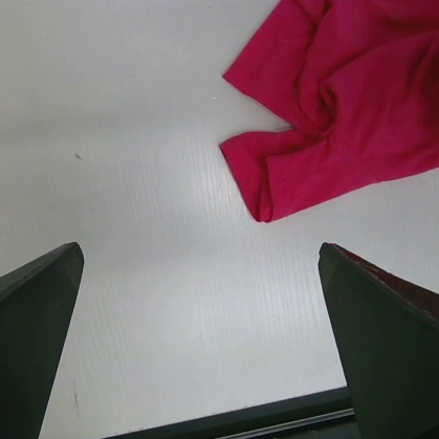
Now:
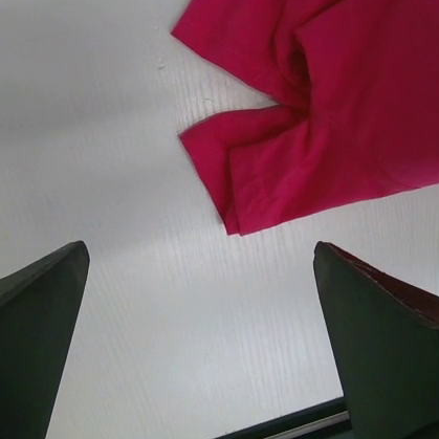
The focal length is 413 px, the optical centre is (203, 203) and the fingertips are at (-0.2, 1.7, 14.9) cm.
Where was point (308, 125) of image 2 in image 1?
[327, 144]
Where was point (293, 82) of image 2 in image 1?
[306, 113]
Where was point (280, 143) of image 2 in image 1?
[306, 155]
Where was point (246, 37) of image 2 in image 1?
[274, 81]
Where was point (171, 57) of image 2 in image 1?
[221, 92]
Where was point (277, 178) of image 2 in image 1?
[301, 180]
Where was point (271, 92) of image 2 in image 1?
[291, 120]
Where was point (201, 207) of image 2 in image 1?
[235, 200]
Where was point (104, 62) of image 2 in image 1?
[174, 93]
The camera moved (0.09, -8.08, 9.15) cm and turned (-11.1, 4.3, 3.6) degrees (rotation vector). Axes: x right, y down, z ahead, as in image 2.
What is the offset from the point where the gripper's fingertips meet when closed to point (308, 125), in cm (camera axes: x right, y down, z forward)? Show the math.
In image 1: (327, 144)
Lens distortion: small
With the camera's turn undone = (327, 144) rotated by (11.1, -4.3, -3.6) degrees = (292, 54)
Shift in y = 54 − 125 = -71 px
Pixels from centre = 54 − 203 = -149 px
Depth = (focal length × move down − pixels from centre × move ahead) / shift = (413 × (-8.08) − (-149) × 9.15) / (-71) = (-3337.04 − (-1363.35)) / (-71) = -1973.69 / (-71) = 27.8 cm
Right of the camera = (x − centre x) × depth / focal length = (308 − 203) × 27.8 / 413 = 7.1 cm
Down from the camera = (y − centre y) × depth / focal length = (125 − 203) × 27.8 / 413 = -5.3 cm
From the fingertips = (right, down, depth) − fingertips = (7.1, -5.3, 27.8) − (-0.2, 1.7, 14.9) = (7.3, -7.0, 12.9) cm
Is that point where the fingertips would close? no
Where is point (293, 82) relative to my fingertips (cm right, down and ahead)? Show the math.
In image 1: (306, 113)
Lens distortion: small
With the camera's turn undone = (306, 113) rotated by (11.1, -4.3, -3.6) degrees = (270, 21)
Shift in y = 21 − 82 = -61 px
Pixels from centre = 21 − 203 = -182 px
Depth = (focal length × move down − pixels from centre × move ahead) / shift = (413 × (-8.08) − (-182) × 9.15) / (-61) = (-3337.04 − (-1665.3)) / (-61) = -1671.74 / (-61) = 27.4 cm
Right of the camera = (x − centre x) × depth / focal length = (293 − 203) × 27.4 / 413 = 6.0 cm
Down from the camera = (y − centre y) × depth / focal length = (82 − 203) × 27.4 / 413 = -8.0 cm
From the fingertips = (right, down, depth) − fingertips = (6.0, -8.0, 27.4) − (-0.2, 1.7, 14.9) = (6.2, -9.7, 12.5) cm
Is that point where the fingertips would close? no
